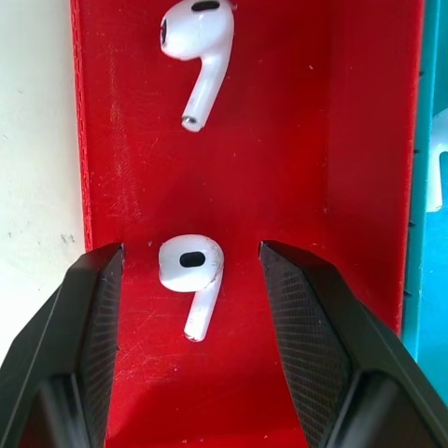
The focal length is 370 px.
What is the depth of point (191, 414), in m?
0.126
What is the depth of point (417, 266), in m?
0.089
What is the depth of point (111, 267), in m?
0.083
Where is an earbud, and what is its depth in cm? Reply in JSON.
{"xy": [191, 259], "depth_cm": 11.2}
